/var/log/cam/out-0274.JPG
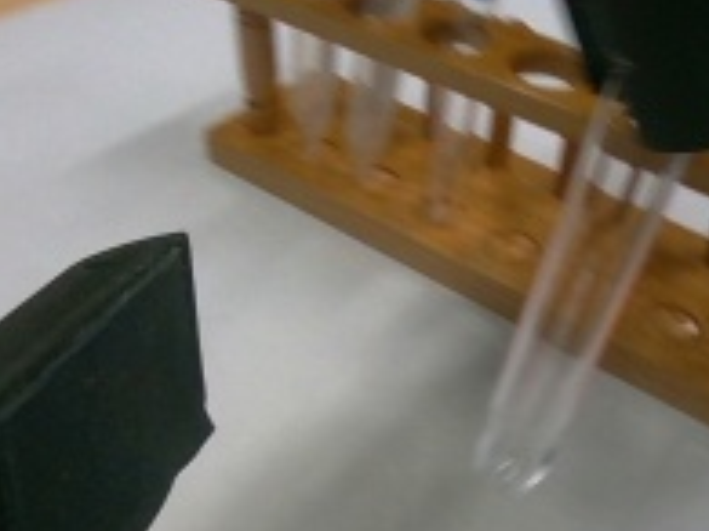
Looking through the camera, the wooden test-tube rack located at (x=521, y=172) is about 302 mm away.
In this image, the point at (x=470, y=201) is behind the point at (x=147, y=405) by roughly 204 mm.
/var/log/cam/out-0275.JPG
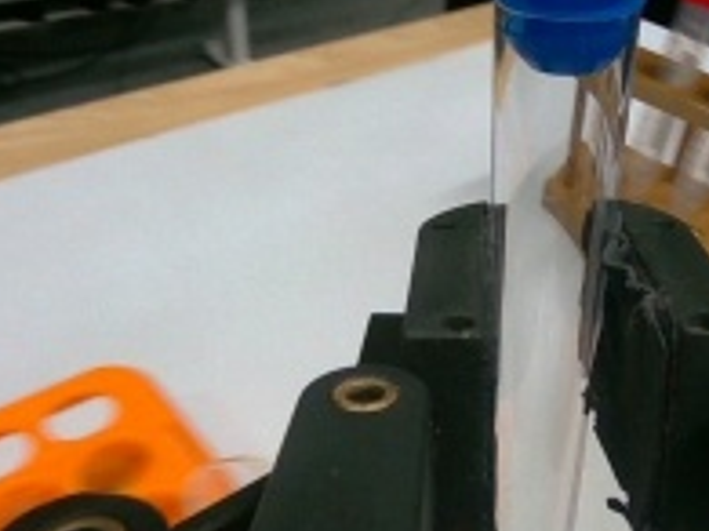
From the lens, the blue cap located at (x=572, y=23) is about 62 mm away.
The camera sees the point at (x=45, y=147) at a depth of 482 mm.
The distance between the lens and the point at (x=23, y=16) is 2135 mm.
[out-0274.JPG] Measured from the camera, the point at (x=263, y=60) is 300 mm away.
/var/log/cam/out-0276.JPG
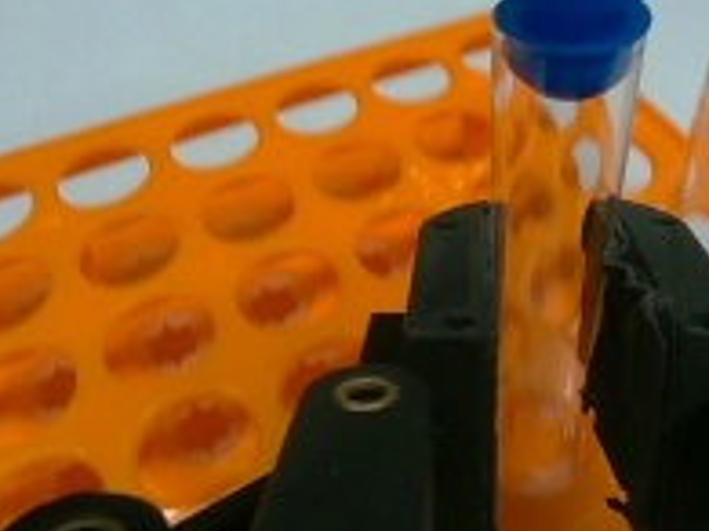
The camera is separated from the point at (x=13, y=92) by 270 mm.
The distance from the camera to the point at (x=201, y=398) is 134 mm.
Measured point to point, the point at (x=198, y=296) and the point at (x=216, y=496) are 39 mm apart.
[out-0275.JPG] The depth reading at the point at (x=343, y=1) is 2367 mm.
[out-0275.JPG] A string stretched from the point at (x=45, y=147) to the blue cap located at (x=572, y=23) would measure 464 mm.
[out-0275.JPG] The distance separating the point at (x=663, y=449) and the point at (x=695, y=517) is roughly 10 mm.
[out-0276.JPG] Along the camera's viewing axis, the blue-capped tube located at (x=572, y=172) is 72 mm out.
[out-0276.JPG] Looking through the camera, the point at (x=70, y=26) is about 292 mm away.
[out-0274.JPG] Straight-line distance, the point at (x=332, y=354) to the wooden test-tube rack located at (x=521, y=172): 106 mm.
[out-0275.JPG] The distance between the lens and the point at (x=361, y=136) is 457 mm.
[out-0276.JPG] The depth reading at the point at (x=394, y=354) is 84 mm.
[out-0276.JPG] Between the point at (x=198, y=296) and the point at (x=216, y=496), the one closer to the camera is the point at (x=216, y=496).
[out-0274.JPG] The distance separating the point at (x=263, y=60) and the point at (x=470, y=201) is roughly 93 mm.
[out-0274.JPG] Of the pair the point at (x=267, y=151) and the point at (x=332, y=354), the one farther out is the point at (x=267, y=151).
